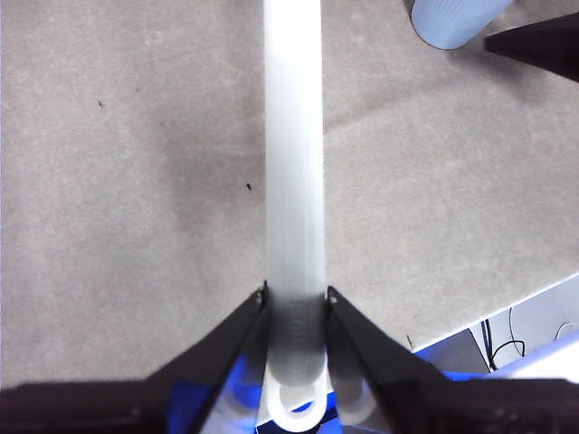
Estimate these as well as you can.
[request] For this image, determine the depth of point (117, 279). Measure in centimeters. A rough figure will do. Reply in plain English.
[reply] The distance between the lens and point (117, 279) is 27 cm.
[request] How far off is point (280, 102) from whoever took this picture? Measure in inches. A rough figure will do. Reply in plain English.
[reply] The range from the camera to point (280, 102) is 5 in.
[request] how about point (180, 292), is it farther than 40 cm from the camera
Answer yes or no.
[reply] No
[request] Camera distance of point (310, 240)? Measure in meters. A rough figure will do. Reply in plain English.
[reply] Measured from the camera, point (310, 240) is 0.12 m away.
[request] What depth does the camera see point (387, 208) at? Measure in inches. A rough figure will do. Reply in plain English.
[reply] The camera is separated from point (387, 208) by 12 in.
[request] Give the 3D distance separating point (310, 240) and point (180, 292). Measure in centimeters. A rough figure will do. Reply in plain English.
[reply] Point (310, 240) and point (180, 292) are 19 cm apart.
